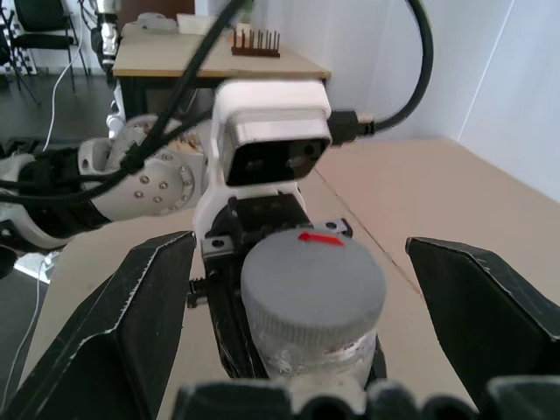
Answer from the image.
Q: Can you tell how far pixel <133, 263> is from the camera, in centimeters?
A: 7.2 cm.
Q: depth from camera for the jar located at <317, 354>
(Unit: centimeters)
A: 9.8 cm.
Q: Which of these is closer to the viewer: pixel <227, 130> or pixel <482, 257>?
A: Pixel <482, 257>.
Q: By what amount is pixel <53, 299> deeper than pixel <252, 105>, in centimeters?
A: 22.1 cm.
